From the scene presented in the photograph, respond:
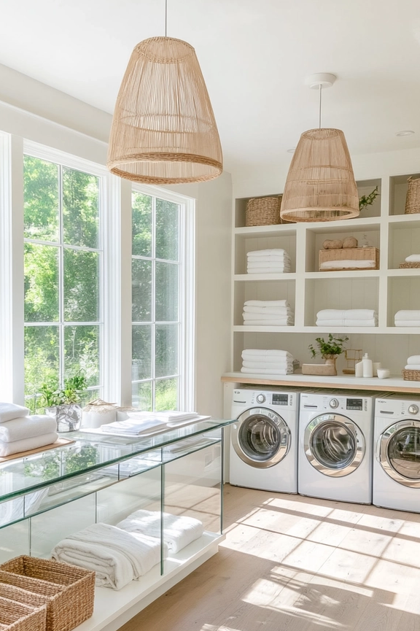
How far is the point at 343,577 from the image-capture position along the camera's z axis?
319 cm

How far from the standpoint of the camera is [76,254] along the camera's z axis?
358cm

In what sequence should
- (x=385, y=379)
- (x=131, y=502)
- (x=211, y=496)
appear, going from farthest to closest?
(x=385, y=379)
(x=211, y=496)
(x=131, y=502)

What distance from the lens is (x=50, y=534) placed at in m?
2.66

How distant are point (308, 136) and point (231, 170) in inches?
80.8

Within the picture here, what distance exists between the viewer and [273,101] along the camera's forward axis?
3.54 metres

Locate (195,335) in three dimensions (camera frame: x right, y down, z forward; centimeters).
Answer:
(-11, 15, 464)

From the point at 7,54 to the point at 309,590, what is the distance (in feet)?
9.56

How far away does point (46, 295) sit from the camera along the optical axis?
334 cm

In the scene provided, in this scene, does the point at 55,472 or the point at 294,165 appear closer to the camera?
the point at 55,472

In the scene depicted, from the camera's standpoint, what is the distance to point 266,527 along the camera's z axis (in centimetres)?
395

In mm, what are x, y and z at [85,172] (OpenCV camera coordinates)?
(-725, -830, 3656)

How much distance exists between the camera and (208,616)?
2.72 metres

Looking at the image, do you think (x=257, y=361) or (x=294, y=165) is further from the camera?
(x=257, y=361)

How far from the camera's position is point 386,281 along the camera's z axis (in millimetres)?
4632

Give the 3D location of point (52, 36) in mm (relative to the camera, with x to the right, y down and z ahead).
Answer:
(-677, -1191, 2714)

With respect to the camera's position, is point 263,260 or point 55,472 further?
point 263,260

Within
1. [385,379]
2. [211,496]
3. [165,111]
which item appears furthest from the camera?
[385,379]

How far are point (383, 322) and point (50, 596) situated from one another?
3.24 meters

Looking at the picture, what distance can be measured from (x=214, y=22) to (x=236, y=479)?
3.46 metres

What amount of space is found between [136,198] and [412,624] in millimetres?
2883

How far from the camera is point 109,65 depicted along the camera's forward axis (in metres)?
3.04

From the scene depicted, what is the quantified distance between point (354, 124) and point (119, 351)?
79.2 inches
